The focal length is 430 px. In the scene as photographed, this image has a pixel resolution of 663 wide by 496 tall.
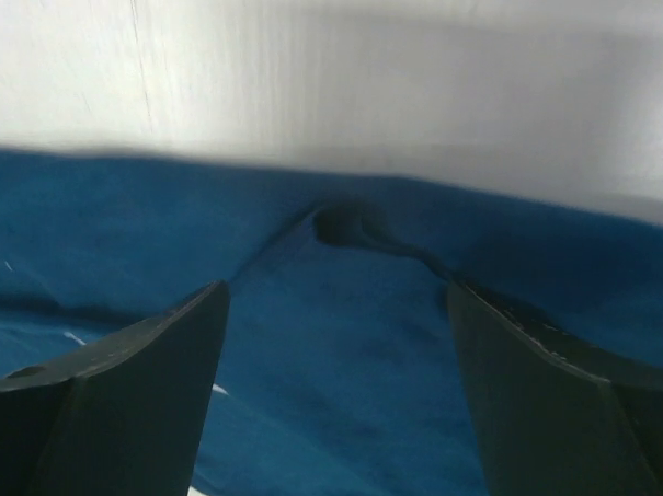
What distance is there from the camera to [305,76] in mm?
138

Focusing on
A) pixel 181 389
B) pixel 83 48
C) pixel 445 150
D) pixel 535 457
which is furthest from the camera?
pixel 83 48

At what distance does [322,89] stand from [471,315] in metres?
0.09

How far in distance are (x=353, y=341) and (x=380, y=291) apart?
3.1 cm

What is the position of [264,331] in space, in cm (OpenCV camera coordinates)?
(-3.2, 4.0, 20.5)

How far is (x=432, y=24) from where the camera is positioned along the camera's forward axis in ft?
0.38

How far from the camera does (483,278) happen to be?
0.14 metres

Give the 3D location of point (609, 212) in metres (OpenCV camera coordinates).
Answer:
(0.079, -0.010, 0.119)

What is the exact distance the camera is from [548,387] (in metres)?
0.08

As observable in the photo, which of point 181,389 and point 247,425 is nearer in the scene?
point 181,389

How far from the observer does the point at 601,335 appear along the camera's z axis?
5.38 inches

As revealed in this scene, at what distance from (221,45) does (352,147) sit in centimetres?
5.7

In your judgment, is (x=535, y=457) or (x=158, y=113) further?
(x=158, y=113)

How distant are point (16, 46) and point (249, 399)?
20.3 cm

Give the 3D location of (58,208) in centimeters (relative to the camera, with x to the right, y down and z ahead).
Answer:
(-14.6, -2.1, 23.0)

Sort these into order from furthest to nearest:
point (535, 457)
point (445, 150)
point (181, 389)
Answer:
point (445, 150) → point (181, 389) → point (535, 457)

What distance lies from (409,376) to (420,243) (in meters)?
0.06

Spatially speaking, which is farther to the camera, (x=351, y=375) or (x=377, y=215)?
(x=351, y=375)

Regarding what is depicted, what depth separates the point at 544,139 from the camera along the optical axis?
0.12 m

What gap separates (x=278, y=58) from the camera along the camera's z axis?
0.457 feet

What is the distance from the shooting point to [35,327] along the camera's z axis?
0.31 metres

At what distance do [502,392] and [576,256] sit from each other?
54 mm

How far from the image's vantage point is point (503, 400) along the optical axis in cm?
10.0
